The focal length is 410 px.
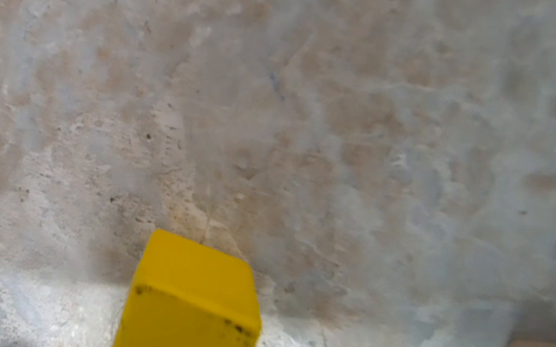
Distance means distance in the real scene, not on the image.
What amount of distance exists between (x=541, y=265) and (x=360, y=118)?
0.179ft

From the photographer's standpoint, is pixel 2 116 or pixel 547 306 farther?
pixel 547 306

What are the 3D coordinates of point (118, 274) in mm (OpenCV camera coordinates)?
(-46, 28, 111)

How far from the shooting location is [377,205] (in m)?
0.12

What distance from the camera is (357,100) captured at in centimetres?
10.9

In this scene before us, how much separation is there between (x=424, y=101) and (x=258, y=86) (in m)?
0.04

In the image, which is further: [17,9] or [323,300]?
[323,300]

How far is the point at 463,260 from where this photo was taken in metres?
0.12

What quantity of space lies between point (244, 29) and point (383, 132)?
4.1 cm

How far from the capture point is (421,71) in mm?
110

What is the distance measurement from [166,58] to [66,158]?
0.04 meters

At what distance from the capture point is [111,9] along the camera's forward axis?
9.6cm

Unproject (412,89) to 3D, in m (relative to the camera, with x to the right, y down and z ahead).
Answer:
(0.029, -0.019, 0.111)

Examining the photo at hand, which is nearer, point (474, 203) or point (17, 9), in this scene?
point (17, 9)

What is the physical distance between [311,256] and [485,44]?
0.200ft

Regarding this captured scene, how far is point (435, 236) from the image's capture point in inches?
4.70

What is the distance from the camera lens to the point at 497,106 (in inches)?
4.49

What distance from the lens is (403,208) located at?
4.60 inches

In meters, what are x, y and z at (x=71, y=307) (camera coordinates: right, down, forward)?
(-0.061, 0.038, 0.111)

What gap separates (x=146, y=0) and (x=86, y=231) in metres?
0.06

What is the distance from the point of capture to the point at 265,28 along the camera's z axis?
0.10m
